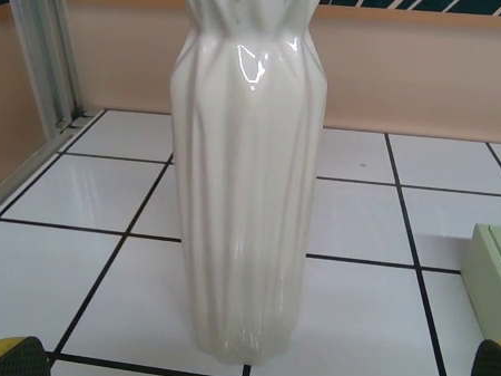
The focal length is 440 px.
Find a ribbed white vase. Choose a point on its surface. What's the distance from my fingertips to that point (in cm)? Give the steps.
Where the fingertips would meet: at (260, 359), depth ≈ 9.4 cm
Ribbed white vase: at (247, 78), depth ≈ 14.1 cm
Ahead = object depth - fingertip depth = 14.1 - 9.4 = 4.7 cm
Right of the fingertips ≈ -0.3 cm
Down from the fingertips ≈ -7.3 cm
Straight-line distance = √(ahead² + right² + down²) = √(4.7² + (-0.3)² + (-7.3)²) = 8.7 cm
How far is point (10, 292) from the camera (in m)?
0.261
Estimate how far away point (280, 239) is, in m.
0.181
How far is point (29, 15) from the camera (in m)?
0.436
